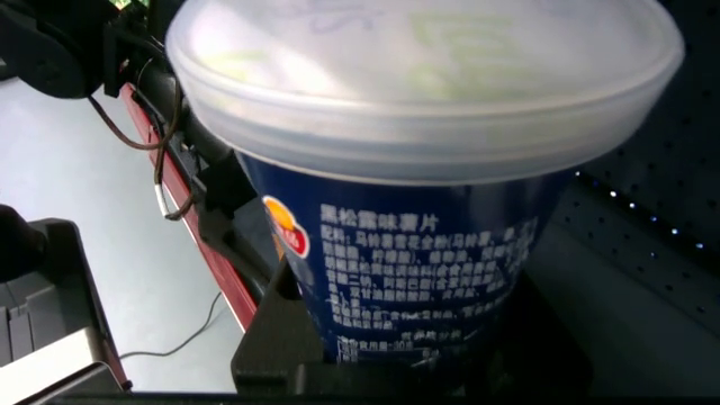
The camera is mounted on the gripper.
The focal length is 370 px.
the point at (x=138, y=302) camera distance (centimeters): 129.2
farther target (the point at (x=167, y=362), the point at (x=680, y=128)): point at (x=167, y=362)
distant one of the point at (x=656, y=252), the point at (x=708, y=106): point at (x=656, y=252)
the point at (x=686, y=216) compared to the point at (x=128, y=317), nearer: point at (x=686, y=216)
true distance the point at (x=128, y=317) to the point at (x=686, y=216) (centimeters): 147.5
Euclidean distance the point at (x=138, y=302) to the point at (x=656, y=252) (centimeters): 145.0
